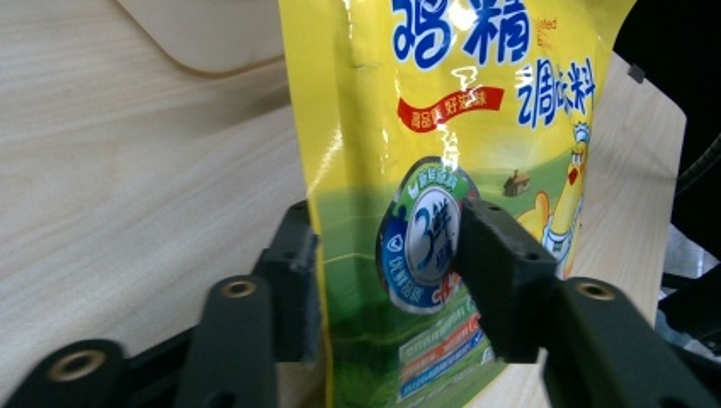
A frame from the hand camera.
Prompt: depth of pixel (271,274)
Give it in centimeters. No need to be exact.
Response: 7

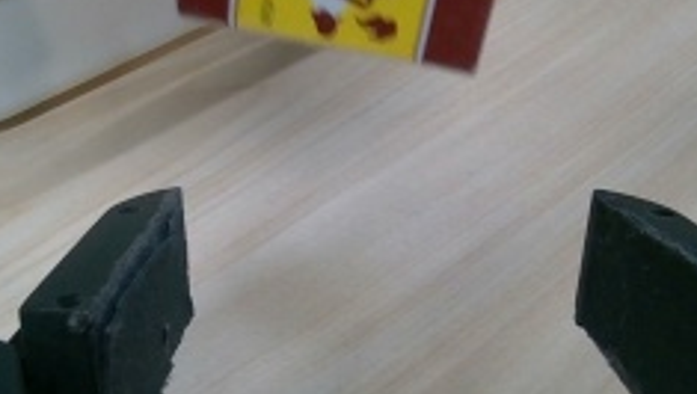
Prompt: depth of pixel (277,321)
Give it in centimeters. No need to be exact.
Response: 16

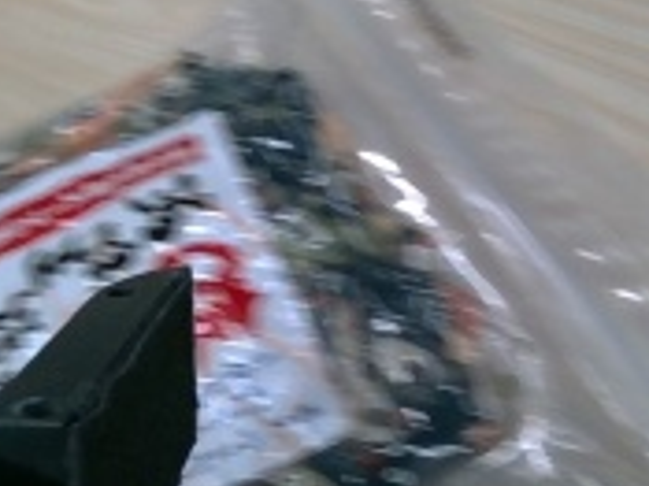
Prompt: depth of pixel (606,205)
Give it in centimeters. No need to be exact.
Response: 18

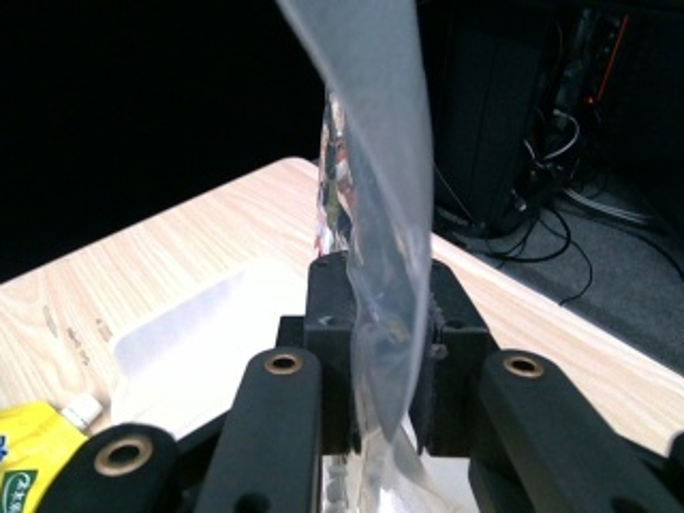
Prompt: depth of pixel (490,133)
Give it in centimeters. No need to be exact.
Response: 130

